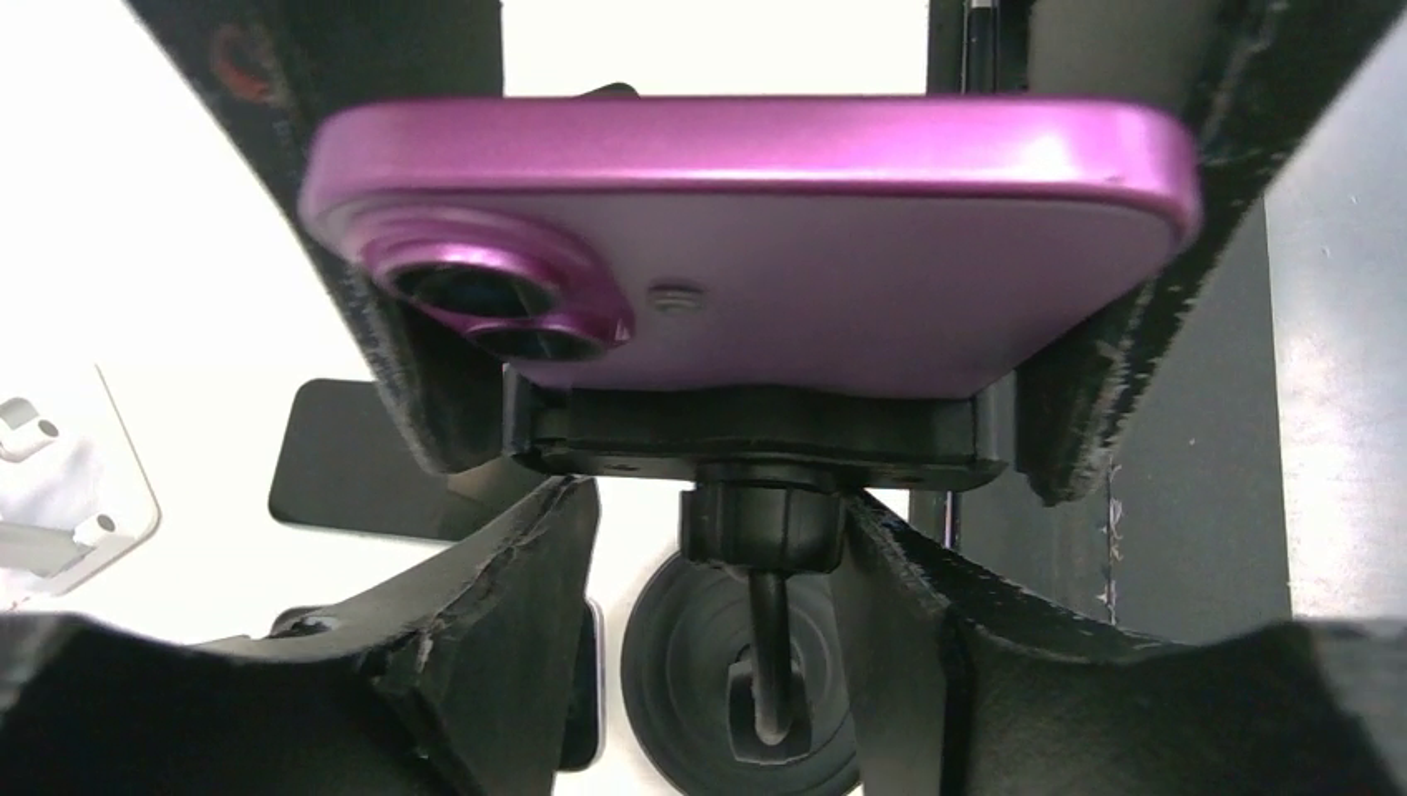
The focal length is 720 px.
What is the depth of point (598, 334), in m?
0.077
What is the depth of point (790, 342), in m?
0.085
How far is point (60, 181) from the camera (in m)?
0.395
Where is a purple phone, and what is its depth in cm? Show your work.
Pixel: (837, 244)
Endpoints: (331, 247), (1180, 247)
Span in pixels = 1180 - 331 = 849 px
Actual span ≈ 6.7 cm
Depth = focal length × actual span / span in pixels = 720 × 6.7 / 849 = 5.7 cm
